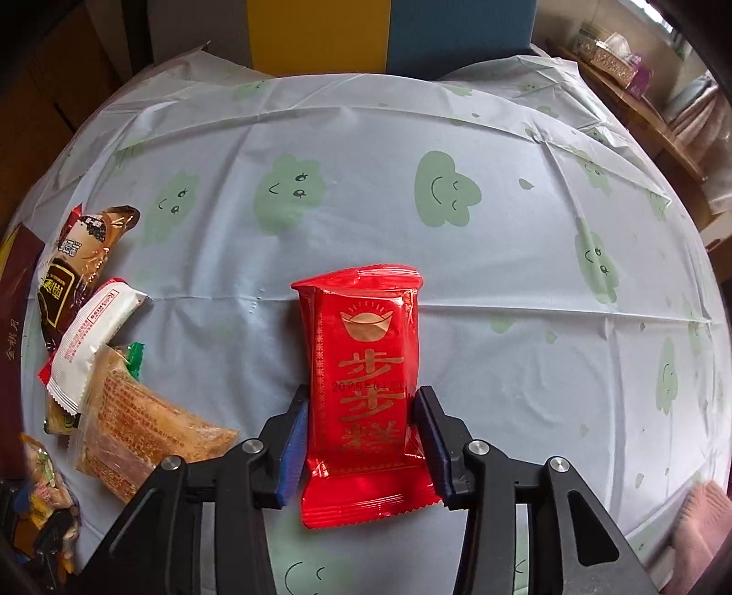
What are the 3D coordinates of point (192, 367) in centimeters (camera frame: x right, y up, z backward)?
(-8.8, -2.5, -12.3)

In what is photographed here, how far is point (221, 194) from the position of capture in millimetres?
156

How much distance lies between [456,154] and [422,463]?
196 mm

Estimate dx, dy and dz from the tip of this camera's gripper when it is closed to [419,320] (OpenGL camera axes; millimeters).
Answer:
(26, 36, -5)

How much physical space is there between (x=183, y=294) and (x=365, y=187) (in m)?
0.12

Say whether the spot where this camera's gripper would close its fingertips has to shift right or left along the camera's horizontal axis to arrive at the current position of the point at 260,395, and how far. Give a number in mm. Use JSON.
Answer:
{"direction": "left", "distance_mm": 49}

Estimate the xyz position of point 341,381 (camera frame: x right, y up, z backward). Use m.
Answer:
(-0.008, -0.024, -0.107)

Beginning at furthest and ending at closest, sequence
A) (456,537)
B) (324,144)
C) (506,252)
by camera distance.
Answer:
(324,144)
(506,252)
(456,537)

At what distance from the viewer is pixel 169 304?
133mm

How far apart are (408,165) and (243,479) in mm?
189

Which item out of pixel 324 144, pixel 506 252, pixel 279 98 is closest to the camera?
pixel 506 252

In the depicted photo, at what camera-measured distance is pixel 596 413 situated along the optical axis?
0.12 metres

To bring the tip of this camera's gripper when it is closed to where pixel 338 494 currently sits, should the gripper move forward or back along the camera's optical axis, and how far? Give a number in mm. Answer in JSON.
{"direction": "back", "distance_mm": 34}

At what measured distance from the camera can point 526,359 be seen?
0.420 ft

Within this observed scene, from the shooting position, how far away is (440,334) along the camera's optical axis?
0.13m

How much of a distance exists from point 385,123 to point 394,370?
18.5cm

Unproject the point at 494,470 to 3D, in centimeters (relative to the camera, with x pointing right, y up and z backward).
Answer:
(3.6, -4.2, -6.4)

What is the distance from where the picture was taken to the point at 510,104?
0.20 metres

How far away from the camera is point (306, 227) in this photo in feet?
0.49

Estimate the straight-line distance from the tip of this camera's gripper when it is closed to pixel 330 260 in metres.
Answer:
0.07

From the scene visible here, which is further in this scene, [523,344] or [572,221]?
[572,221]

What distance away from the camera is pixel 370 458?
0.10 metres

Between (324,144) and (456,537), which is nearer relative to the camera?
(456,537)

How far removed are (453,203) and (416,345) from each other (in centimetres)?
9.6

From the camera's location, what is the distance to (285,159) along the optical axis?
0.542 ft

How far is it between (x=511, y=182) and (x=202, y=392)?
233mm
